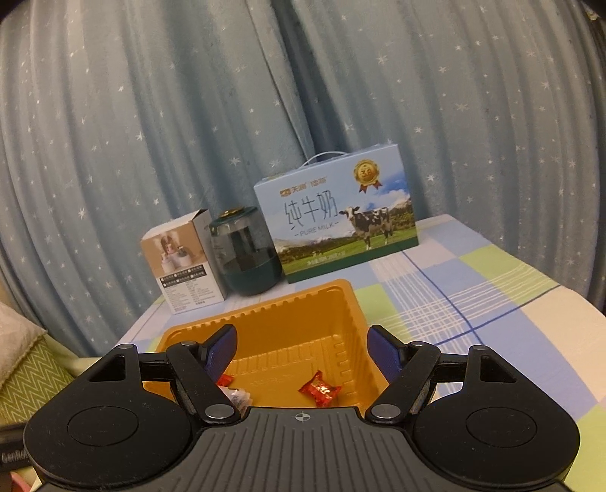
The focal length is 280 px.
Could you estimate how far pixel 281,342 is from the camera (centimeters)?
approximately 37.3 centimeters
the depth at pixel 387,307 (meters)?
approximately 0.395 meters
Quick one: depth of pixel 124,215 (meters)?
approximately 0.744 meters
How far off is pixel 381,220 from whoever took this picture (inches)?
approximately 20.4 inches
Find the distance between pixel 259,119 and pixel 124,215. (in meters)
approximately 0.514 meters
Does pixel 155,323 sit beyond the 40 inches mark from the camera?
no
